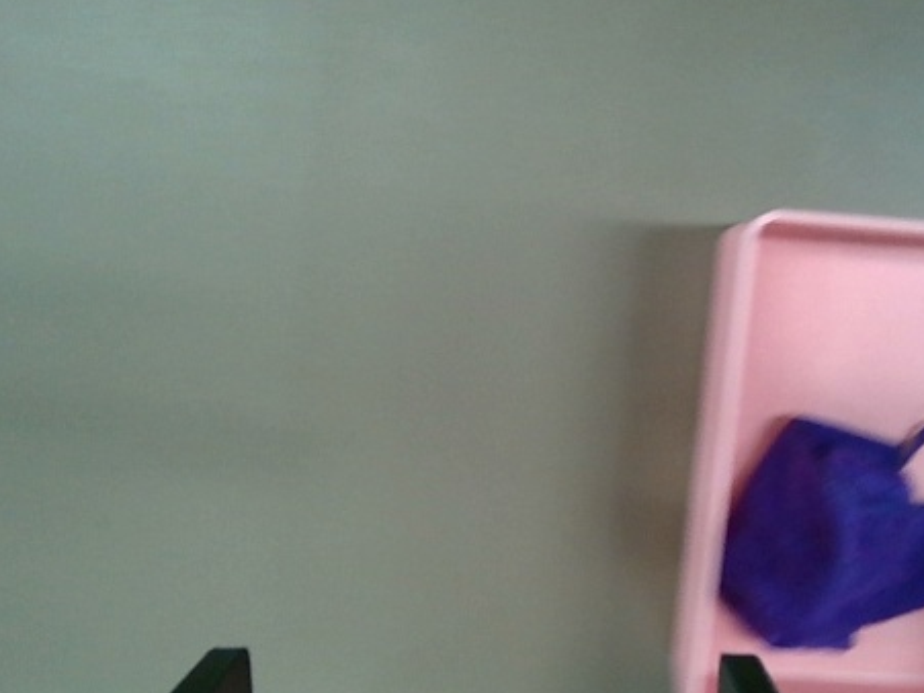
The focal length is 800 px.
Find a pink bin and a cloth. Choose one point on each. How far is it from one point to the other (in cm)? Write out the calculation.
Pink bin: at (705, 503), depth ≈ 45.3 cm
Cloth: at (843, 534), depth ≈ 46.6 cm
Offset in the image plane ≈ 8.6 cm
Depth offset = 46.6 − 45.3 = 1.3 cm
Distance = √(offset in the image plane² + depth offset²) = √(8.6² + 1.3²) = 8.7 cm
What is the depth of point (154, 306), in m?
0.490
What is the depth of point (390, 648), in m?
0.544
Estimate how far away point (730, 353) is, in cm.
41.1
